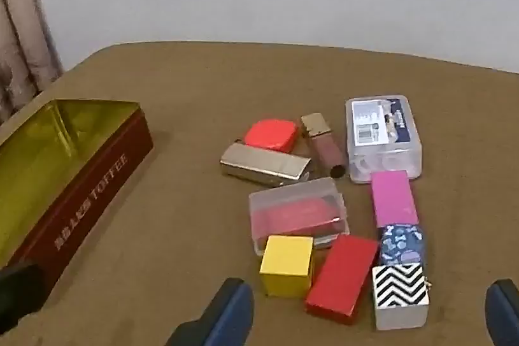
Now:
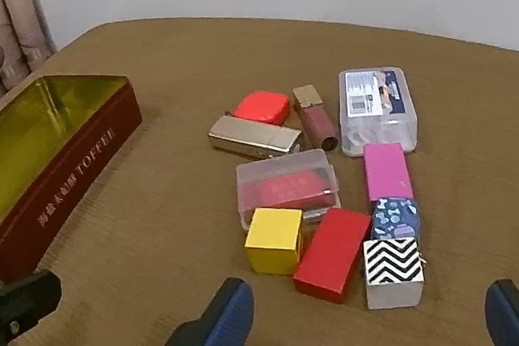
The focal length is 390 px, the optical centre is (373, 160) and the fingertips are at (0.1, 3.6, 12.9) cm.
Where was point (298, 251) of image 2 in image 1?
[310, 276]
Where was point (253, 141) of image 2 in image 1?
[263, 169]
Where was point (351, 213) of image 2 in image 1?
[359, 239]
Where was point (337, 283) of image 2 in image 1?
[347, 306]
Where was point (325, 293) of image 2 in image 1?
[335, 315]
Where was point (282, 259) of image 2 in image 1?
[295, 284]
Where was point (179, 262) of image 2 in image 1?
[194, 286]
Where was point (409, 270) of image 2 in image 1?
[415, 294]
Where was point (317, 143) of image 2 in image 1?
[326, 170]
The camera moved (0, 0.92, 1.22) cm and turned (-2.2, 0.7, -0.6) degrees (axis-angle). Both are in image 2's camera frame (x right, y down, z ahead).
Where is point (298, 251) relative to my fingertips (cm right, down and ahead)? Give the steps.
Match in image 1: (310, 276)
Lens distortion: small
Corrected for the turn = (310, 276) rotated by (2.2, -0.7, 0.6) degrees = (305, 259)
Shift in y = 259 - 251 = 8 px, too small to triangulate
Depth by eye ≈ 21.5 cm
Right of the camera ≈ -4.3 cm
Down from the camera ≈ 5.2 cm
From the fingertips = (right, down, depth) - fingertips = (-4.3, 5.2, 21.5) - (0.1, 3.6, 12.9) = (-4.4, 1.6, 8.6) cm
Is that point where the fingertips would close? no
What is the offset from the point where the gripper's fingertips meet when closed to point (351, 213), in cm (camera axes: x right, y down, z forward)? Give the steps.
Match in image 1: (359, 239)
Lens distortion: too large to triangulate
Depth by eye ≈ 23.9 cm
Right of the camera = (x - centre x) · depth / focal length = (351 - 373) · 23.9 / 390 = -1.3 cm
Down from the camera = (y - centre y) · depth / focal length = (213 - 160) · 23.9 / 390 = 3.2 cm
From the fingertips = (right, down, depth) - fingertips = (-1.3, 3.2, 23.9) - (0.1, 3.6, 12.9) = (-1.4, -0.4, 11.0) cm
Is that point where the fingertips would close? no
